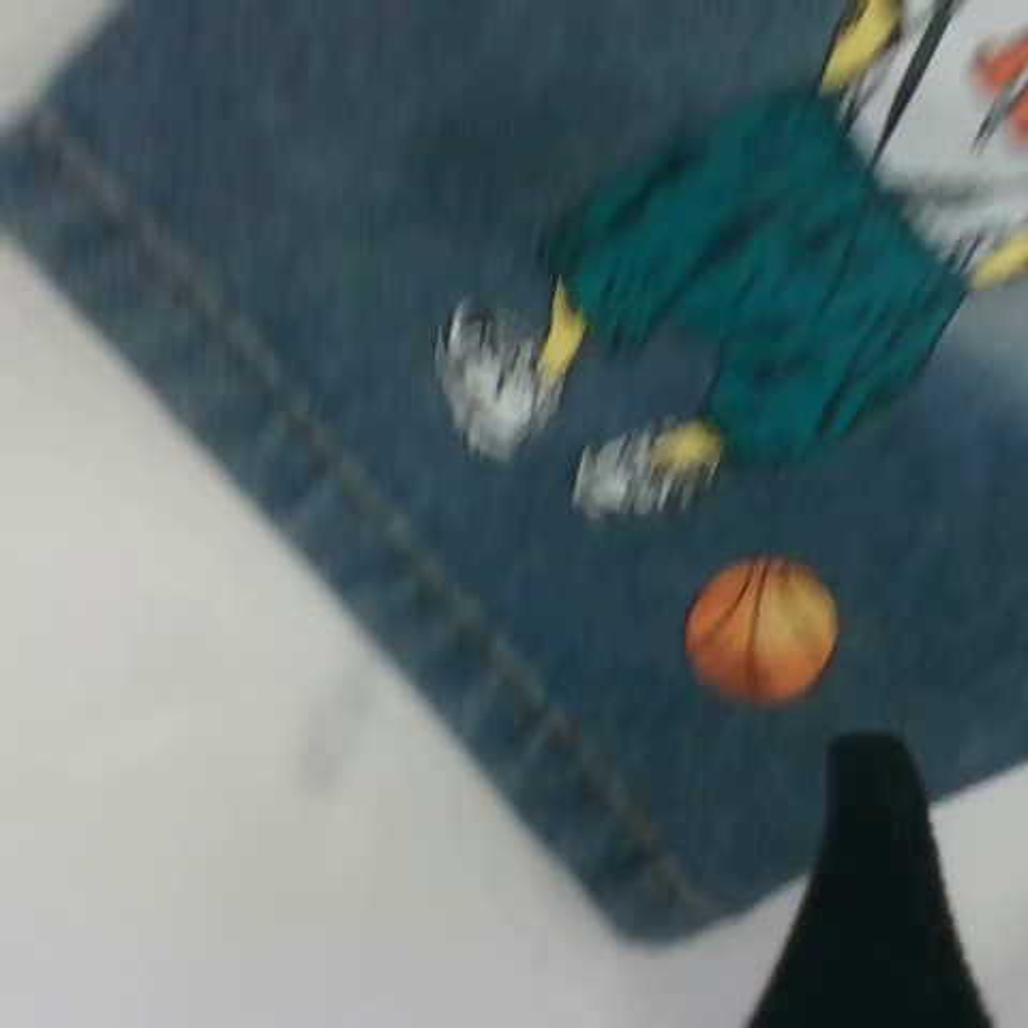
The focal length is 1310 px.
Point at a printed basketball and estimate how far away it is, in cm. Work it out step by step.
Position in the image: (763, 622)
Edges: (686, 631), (836, 631)
Apparent span = 836 − 686 = 150 px
True span ≈ 2.7 cm
Depth = focal length × true span / apparent span = 1310 × 2.7 / 150 = 23.6 cm
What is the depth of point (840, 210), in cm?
22.4
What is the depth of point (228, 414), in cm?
23.7
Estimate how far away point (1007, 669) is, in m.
0.24
